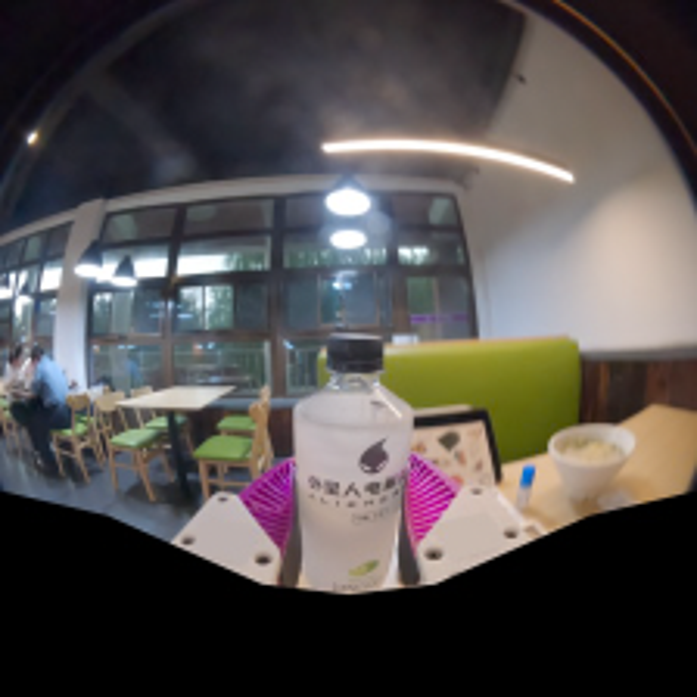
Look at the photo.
distance camera the point at (275, 281)
~2.47 meters.
The point at (290, 238) — depth?
~2.47 meters.
How far do you reckon the point at (524, 381) is from the point at (440, 241)?
~1.94 meters.
Estimate the camera's range to the point at (524, 381).
~0.97 meters.
I'd like the distance from the camera to the point at (185, 381).
~2.41 meters.
Is the point at (440, 241) nearer to the point the photo was taken from than the point at (546, 281)? Reply YES or NO.
NO.
Find the depth of the point at (231, 231).
~2.42 meters.
